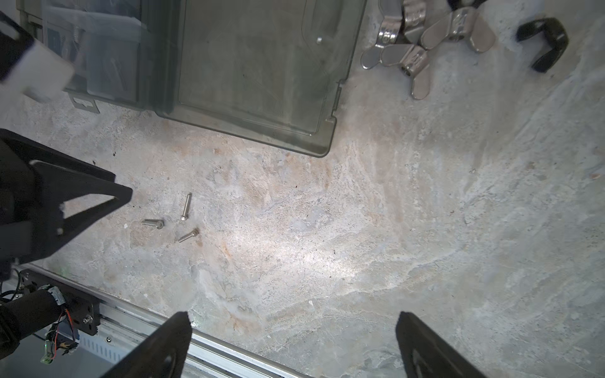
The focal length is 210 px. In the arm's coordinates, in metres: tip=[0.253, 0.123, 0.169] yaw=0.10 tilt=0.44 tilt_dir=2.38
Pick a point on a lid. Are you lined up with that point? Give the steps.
Lid: pixel (262, 75)
Where the gripper would land: (330, 227)
Error right in the picture ≈ -0.078 m
Error up in the picture ≈ 0.161 m
Picture right, in the arm's axes = (cos(yaw), sin(yaw)) = (cos(0.10), sin(0.10)) = (0.995, 0.100)
Picture up, in the arm's axes = (-sin(yaw), cos(yaw)) = (-0.100, 0.995)
Move = error right × picture right + error up × picture up = -0.078 × (0.995, 0.100) + 0.161 × (-0.100, 0.995) = (-0.094, 0.152) m
Target = tip + move = (0.253, 0.123) + (-0.094, 0.152) = (0.159, 0.275) m
Distance to move = √((-0.094)² + 0.152²) = 0.179 m
Lined up (within 0.02 m)? 0.179 ≥ 0.02, so no
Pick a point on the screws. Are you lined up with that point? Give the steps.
Screws: pixel (187, 206)
Where the gripper would land: (330, 227)
Error right in the picture ≈ -0.198 m
Error up in the picture ≈ 0.015 m
Picture right, in the arm's axes = (cos(yaw), sin(yaw)) = (cos(0.10), sin(0.10)) = (0.995, 0.100)
Picture up, in the arm's axes = (-sin(yaw), cos(yaw)) = (-0.100, 0.995)
Move = error right × picture right + error up × picture up = -0.198 × (0.995, 0.100) + 0.015 × (-0.100, 0.995) = (-0.199, -0.005) m
Target = tip + move = (0.253, 0.123) + (-0.199, -0.005) = (0.054, 0.118) m
Distance to move = √((-0.199)² + (-0.005)²) = 0.199 m
Lined up (within 0.02 m)? 0.199 ≥ 0.02, so no
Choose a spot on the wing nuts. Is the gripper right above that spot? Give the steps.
Wing nuts: pixel (425, 46)
Where the gripper would land: (330, 227)
Error right in the picture ≈ 0.080 m
Error up in the picture ≈ 0.160 m
Picture right, in the arm's axes = (cos(yaw), sin(yaw)) = (cos(0.10), sin(0.10)) = (0.995, 0.100)
Picture up, in the arm's axes = (-sin(yaw), cos(yaw)) = (-0.100, 0.995)
Move = error right × picture right + error up × picture up = 0.080 × (0.995, 0.100) + 0.160 × (-0.100, 0.995) = (0.064, 0.167) m
Target = tip + move = (0.253, 0.123) + (0.064, 0.167) = (0.317, 0.290) m
Distance to move = √(0.064² + 0.167²) = 0.179 m
Lined up (within 0.02 m)? 0.179 ≥ 0.02, so no
